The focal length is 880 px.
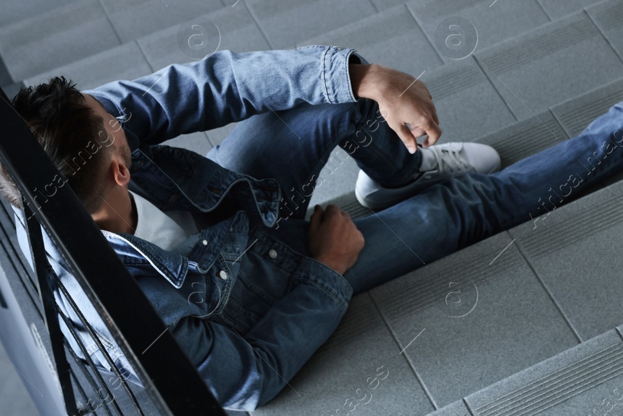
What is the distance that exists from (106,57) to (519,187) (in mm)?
1318

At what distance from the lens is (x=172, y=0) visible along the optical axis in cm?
293

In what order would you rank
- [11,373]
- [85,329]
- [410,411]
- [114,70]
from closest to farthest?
[85,329] → [410,411] → [114,70] → [11,373]

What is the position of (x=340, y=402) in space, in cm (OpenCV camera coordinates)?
(5, 35, 160)

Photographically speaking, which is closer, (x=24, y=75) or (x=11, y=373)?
(x=24, y=75)

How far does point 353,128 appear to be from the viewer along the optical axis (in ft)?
5.69

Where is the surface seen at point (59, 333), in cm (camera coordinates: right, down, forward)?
(-43, 21, 151)

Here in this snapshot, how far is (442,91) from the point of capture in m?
2.26

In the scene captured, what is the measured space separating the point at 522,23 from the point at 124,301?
1.90 metres

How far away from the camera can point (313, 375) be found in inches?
64.3

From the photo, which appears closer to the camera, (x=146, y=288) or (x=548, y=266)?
(x=146, y=288)

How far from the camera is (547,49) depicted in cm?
229

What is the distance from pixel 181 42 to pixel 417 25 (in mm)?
701

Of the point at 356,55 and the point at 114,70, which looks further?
the point at 114,70

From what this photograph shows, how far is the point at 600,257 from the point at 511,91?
0.67 m

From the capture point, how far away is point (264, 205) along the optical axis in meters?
1.65

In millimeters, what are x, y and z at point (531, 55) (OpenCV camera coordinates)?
(578, -402, 2278)

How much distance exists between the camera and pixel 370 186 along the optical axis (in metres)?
1.96

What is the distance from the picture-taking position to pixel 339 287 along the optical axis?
1.63 m

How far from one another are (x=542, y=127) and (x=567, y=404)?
33.1 inches

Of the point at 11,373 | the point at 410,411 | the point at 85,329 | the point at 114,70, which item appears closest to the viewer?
the point at 85,329

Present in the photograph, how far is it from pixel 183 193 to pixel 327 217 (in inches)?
11.5

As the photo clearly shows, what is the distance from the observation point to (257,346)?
5.04 feet
